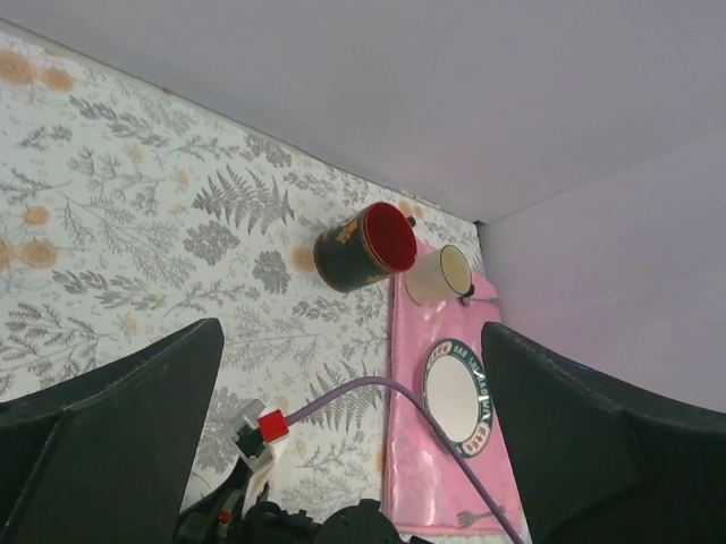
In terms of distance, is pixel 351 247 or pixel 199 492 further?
pixel 351 247

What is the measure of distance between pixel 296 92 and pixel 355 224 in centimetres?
20.2

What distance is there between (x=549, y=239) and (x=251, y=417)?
81.3 centimetres

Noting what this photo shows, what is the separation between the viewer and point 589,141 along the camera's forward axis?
773 millimetres

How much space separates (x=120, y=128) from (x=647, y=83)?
0.72 metres

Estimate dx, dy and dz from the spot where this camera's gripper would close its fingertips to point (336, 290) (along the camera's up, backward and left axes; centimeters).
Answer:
(-0.4, -51.9, 2.5)

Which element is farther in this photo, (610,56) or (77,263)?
(610,56)

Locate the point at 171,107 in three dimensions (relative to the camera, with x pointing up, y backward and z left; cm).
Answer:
(21.6, -56.5, 23.3)

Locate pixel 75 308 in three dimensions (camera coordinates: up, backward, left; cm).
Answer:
(-3.2, -42.5, 26.9)

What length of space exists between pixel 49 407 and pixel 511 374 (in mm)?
105

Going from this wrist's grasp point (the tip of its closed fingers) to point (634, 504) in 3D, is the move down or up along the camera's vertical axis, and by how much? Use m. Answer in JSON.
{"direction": "down", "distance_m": 0.018}

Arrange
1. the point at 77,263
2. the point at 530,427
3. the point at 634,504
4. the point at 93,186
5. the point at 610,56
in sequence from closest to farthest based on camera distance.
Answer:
the point at 634,504, the point at 530,427, the point at 77,263, the point at 93,186, the point at 610,56

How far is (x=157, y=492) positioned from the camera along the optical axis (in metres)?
0.10

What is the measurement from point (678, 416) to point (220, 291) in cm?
51.2

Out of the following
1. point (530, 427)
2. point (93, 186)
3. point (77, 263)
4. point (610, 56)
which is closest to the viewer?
point (530, 427)

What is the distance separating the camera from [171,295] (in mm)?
494

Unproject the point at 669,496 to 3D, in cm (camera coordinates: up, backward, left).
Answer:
(-3.1, -6.1, -4.4)

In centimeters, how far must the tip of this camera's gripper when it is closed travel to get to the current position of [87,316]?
38.3

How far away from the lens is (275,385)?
0.55 meters

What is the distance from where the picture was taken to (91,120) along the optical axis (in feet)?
1.60

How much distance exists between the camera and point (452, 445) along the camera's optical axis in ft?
2.34

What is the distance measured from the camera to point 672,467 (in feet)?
0.20

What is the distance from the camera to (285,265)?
615 mm

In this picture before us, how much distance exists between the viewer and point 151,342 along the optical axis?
465 mm

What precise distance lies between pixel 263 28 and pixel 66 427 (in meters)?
0.55

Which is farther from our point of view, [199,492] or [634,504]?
[199,492]

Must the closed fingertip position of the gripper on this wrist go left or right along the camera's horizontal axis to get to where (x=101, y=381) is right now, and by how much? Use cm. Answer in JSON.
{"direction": "left", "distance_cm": 5.0}
